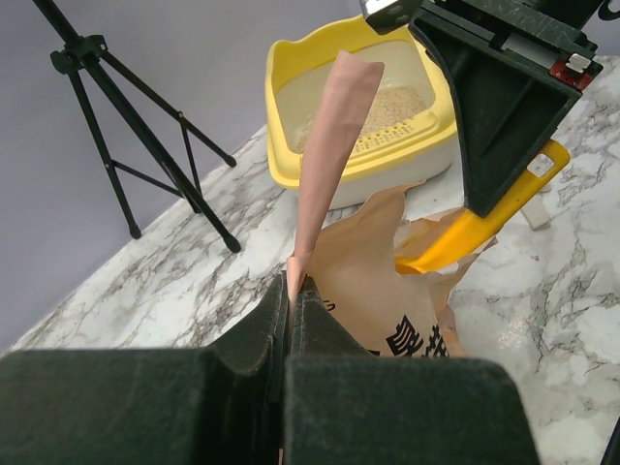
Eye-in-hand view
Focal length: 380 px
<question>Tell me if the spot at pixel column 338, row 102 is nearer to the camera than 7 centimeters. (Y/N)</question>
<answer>N</answer>
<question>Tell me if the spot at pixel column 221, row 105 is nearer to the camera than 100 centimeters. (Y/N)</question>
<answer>Y</answer>
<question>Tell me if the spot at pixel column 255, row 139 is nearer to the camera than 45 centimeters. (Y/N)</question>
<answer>N</answer>
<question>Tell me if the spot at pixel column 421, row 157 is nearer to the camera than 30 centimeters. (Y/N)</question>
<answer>N</answer>
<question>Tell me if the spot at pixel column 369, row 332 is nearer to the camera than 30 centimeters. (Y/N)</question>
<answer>Y</answer>
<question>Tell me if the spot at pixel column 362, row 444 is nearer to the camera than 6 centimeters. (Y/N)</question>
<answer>Y</answer>
